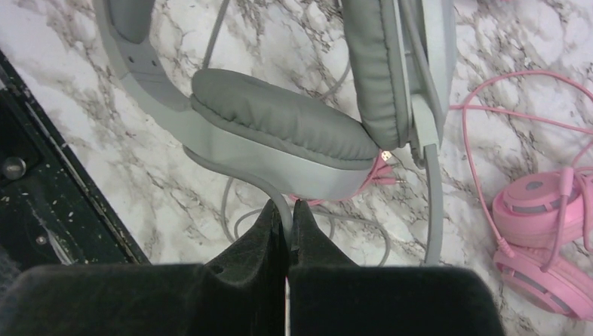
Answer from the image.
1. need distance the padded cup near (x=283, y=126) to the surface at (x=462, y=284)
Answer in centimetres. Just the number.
12.8
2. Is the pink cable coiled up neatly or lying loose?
The pink cable is lying loose in curves across the surface.
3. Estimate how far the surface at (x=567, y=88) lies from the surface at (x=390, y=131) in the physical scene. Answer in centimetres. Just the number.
40.6
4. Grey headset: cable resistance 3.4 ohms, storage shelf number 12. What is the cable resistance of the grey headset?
3.4 ohms
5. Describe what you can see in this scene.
A grey padded headset is close to the camera, just above a black gripper, over a white surface with a grey marble pattern. A pink headset with a pink cable lies on the surface at the right. Part of a black object with a silver round fitting is at the left edge.
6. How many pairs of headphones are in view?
Two pairs
